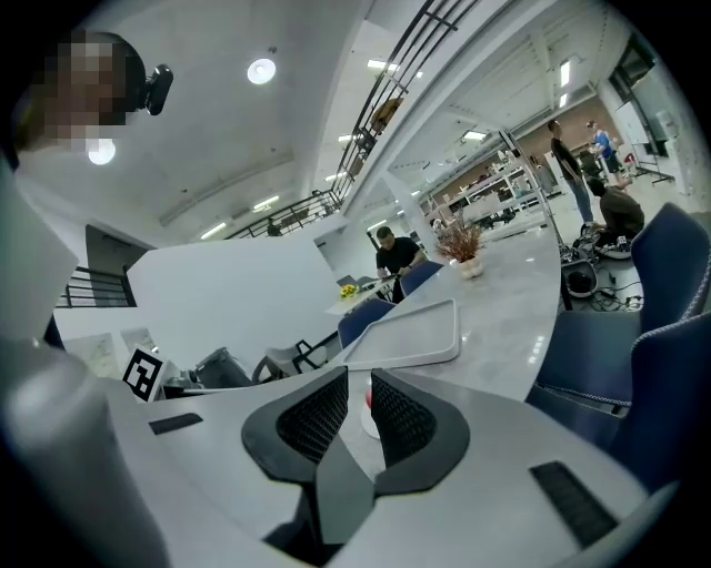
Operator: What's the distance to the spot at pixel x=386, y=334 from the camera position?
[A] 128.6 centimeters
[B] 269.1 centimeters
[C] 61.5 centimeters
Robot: C
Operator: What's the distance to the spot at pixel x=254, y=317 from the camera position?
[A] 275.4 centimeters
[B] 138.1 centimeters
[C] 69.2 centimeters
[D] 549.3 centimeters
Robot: A
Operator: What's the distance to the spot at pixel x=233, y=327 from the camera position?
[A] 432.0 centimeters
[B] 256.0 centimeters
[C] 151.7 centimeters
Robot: B
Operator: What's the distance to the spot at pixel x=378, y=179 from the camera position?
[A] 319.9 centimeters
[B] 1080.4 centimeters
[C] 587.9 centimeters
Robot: A
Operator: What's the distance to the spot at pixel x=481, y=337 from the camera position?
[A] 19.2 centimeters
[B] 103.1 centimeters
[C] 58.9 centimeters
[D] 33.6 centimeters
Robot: D
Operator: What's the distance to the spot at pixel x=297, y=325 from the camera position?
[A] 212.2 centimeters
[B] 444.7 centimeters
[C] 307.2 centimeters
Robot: C
